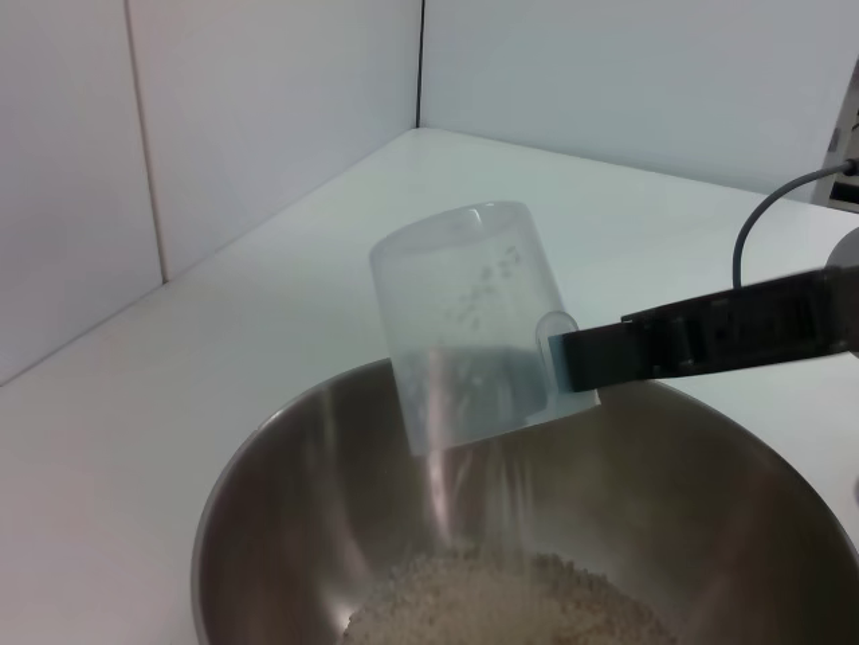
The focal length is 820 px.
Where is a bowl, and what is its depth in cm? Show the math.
Location: (270, 499)
Opposite edges: (208, 502), (823, 502)
Size in pixels = 823 - 208 = 615 px
Physical size: about 21.9 cm
Distance from the camera = focal length * physical size / size in pixels = 820 * 21.9 / 615 = 29.2 cm
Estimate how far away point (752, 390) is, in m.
0.50
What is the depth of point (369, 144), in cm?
79.4
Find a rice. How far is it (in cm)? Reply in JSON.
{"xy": [503, 606], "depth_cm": 35.5}
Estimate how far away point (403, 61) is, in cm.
80.3
